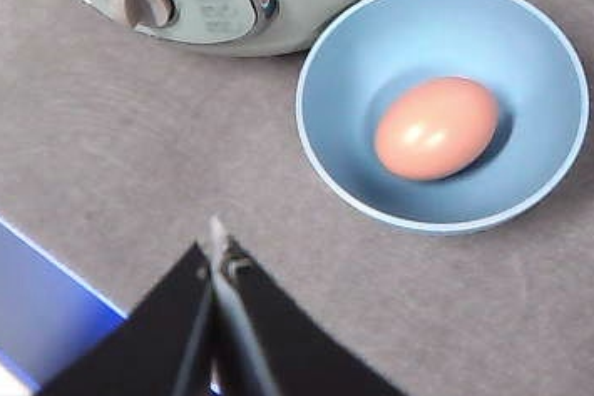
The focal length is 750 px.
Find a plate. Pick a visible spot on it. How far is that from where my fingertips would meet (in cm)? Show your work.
Where the fingertips would meet: at (217, 258), depth ≈ 13.4 cm
Plate: at (442, 24), depth ≈ 36.4 cm
Ahead = object depth - fingertip depth = 36.4 - 13.4 = 23.0 cm
Right of the fingertips ≈ 10.8 cm
Down from the fingertips ≈ -6.9 cm
Straight-line distance = √(ahead² + right² + down²) = √(23.0² + 10.8² + (-6.9)²) = 26.3 cm
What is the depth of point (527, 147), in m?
0.341
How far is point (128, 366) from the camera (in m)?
0.086
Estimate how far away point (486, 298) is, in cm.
33.9
